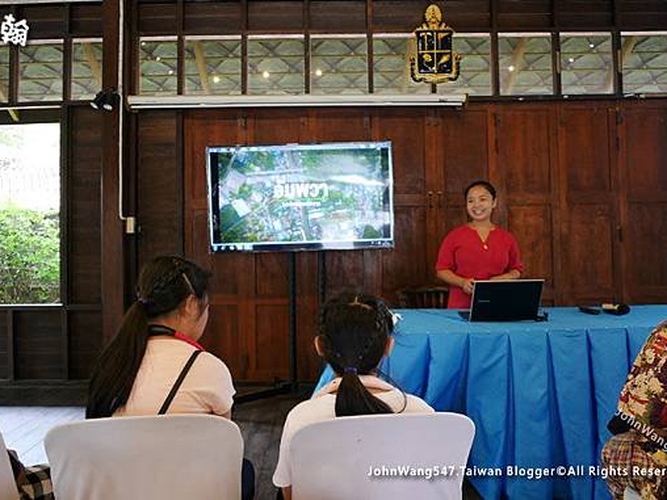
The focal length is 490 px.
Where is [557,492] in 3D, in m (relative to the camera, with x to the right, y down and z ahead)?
(0.98, 1.06, 2.16)

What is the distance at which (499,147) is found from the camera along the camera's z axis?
399 cm

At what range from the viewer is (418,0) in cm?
405

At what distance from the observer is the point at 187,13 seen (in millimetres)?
3991

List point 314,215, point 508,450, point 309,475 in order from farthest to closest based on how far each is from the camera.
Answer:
point 314,215
point 508,450
point 309,475

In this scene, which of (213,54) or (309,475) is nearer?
(309,475)

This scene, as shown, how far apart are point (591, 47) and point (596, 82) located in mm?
303

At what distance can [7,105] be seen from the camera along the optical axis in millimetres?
3942

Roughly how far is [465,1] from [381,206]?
192 centimetres

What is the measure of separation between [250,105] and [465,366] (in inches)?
107

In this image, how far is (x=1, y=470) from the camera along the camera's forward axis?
3.36 feet

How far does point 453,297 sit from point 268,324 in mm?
1628

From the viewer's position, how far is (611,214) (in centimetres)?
402

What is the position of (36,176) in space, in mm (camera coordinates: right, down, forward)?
(-2506, -620, 4023)

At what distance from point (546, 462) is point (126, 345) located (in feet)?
5.74

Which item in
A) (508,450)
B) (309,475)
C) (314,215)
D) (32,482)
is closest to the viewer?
(309,475)

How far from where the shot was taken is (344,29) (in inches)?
159

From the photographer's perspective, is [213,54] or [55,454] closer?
[55,454]

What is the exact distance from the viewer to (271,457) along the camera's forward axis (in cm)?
266

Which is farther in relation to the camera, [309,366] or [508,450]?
[309,366]

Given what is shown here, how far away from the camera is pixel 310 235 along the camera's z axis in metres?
3.59

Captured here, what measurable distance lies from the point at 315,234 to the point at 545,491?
2.14 metres

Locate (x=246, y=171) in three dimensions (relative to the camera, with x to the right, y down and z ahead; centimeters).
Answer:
(-65, -58, 358)
